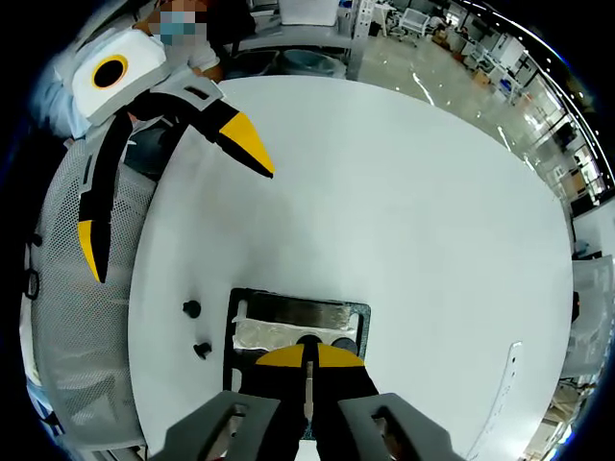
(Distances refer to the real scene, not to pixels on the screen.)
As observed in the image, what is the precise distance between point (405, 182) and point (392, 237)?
7.7 cm

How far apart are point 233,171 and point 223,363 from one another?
215mm

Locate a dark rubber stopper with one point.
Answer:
[307, 340]

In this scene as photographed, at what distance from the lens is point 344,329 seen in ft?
0.458

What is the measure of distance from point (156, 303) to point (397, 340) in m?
0.271

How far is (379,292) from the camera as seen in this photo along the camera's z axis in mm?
192

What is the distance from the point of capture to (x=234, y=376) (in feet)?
0.529

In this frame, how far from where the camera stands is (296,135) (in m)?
0.236

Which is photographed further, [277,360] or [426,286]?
[426,286]

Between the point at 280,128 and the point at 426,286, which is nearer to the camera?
the point at 426,286

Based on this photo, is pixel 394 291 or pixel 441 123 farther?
pixel 441 123

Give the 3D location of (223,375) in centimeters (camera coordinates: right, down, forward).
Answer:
(-8.8, 13.2, 16.1)

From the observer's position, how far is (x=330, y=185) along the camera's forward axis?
219 millimetres

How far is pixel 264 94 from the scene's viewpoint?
0.263 m

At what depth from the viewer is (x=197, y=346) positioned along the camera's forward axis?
161mm

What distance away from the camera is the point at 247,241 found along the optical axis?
0.200m

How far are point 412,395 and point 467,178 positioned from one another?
12.45 inches

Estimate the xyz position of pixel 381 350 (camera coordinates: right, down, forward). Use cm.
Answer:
(7.3, 10.7, 17.8)
